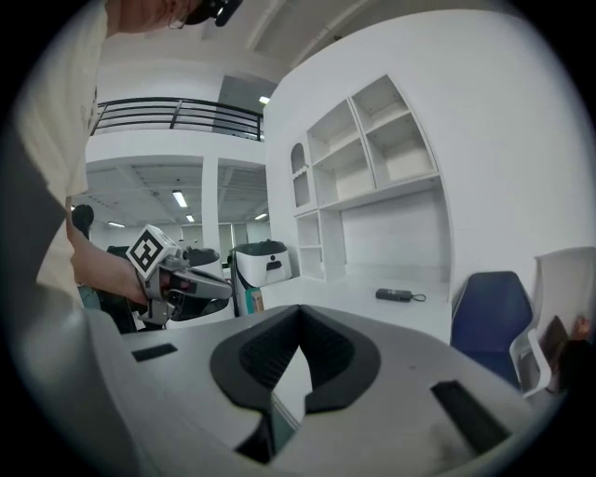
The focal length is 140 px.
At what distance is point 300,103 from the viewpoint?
1.371 meters

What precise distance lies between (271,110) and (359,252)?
9.031ft

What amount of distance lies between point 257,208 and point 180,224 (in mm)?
3125

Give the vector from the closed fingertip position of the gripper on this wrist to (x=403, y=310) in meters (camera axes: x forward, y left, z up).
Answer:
(0.333, -0.428, -0.257)

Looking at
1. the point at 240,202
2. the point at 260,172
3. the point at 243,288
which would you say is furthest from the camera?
the point at 240,202

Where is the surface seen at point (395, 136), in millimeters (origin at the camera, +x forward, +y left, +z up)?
(611, -556, 557)

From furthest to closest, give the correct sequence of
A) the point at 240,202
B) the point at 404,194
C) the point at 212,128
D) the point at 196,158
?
the point at 240,202 > the point at 212,128 > the point at 196,158 > the point at 404,194

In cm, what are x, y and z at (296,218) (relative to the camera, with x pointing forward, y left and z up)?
(118.0, 1.5, 12.7)

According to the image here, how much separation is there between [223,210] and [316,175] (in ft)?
13.029

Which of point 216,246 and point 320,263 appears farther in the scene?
point 216,246

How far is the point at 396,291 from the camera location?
0.555m

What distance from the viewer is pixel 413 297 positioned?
493mm

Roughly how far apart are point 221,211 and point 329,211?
13.314 ft

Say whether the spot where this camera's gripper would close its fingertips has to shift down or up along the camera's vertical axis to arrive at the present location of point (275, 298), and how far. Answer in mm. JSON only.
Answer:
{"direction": "down", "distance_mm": 332}

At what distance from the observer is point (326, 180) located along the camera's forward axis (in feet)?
3.413

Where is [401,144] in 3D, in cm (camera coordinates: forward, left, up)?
(66.2, -63.9, 54.8)

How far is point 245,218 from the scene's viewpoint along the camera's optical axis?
4499 millimetres

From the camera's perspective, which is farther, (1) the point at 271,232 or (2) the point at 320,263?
(1) the point at 271,232

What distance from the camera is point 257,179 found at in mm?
3161

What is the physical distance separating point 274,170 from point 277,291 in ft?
5.786

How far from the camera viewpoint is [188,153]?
1.578 m

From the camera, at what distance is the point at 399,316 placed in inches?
16.37

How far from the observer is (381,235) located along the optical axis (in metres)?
0.852

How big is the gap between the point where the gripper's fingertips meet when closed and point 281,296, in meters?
0.765

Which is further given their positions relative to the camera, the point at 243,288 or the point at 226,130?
the point at 226,130

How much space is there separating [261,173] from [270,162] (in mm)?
932

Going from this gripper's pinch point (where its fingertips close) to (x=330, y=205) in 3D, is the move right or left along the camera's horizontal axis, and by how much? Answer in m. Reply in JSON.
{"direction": "right", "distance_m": 0.212}
